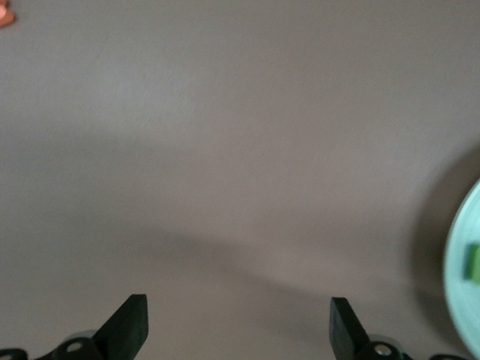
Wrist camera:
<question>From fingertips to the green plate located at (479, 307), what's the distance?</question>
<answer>192 mm</answer>
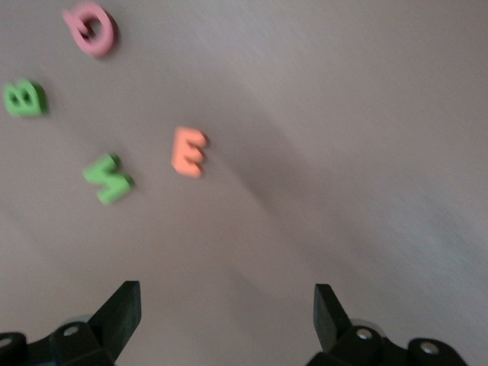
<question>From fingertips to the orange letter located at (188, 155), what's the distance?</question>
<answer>105 mm</answer>
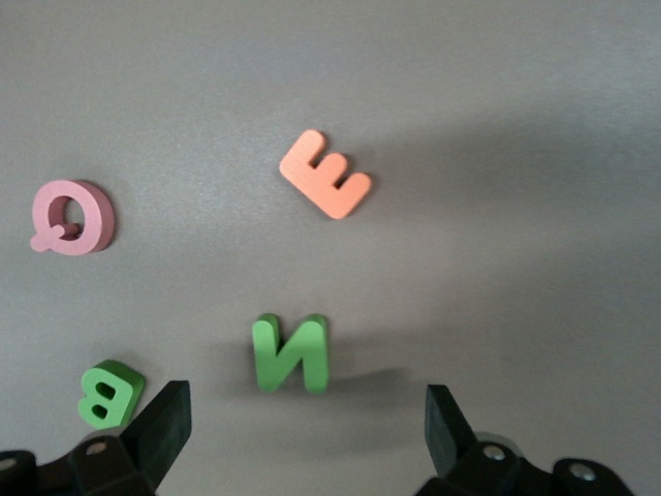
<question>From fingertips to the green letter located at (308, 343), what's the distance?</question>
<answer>26 mm</answer>
